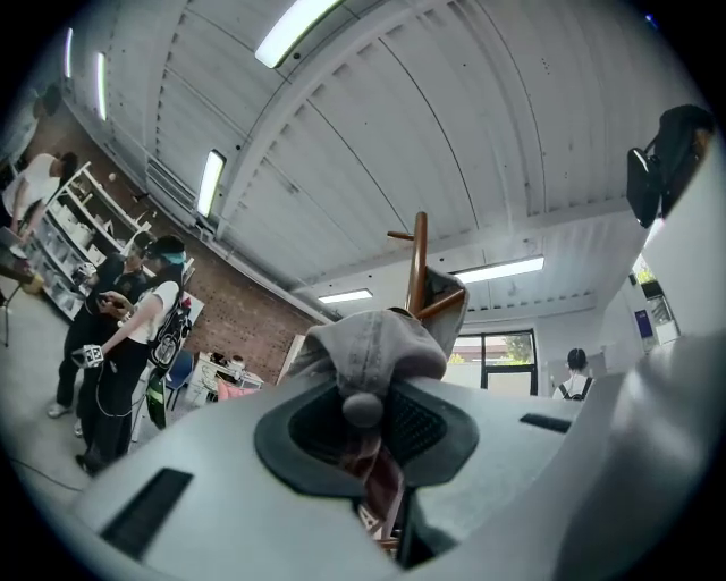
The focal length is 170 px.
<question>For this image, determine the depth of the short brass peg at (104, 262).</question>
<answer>No short brass peg in view.</answer>
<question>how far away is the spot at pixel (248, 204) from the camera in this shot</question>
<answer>Approx. 2.07 m.</answer>
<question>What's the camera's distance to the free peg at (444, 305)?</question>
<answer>Approx. 0.27 m.</answer>
